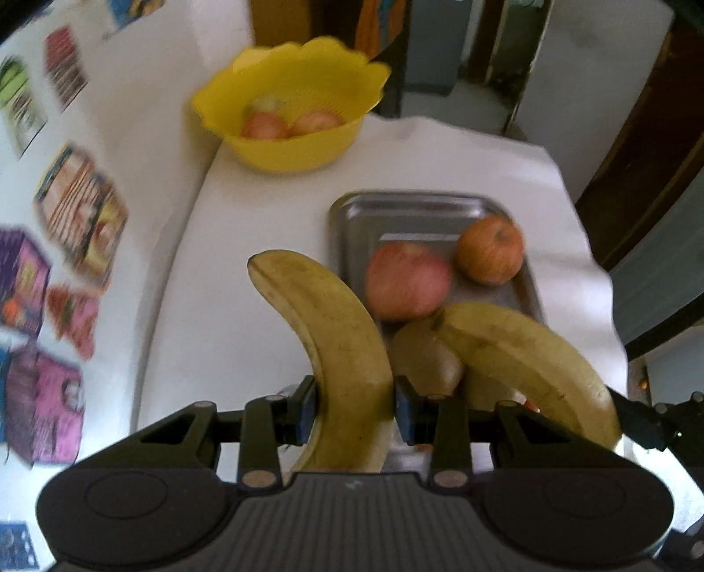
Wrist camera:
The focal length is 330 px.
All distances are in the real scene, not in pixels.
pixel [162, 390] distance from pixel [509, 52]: 97 in
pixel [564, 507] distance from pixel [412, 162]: 16 in
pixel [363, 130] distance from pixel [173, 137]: 10 in
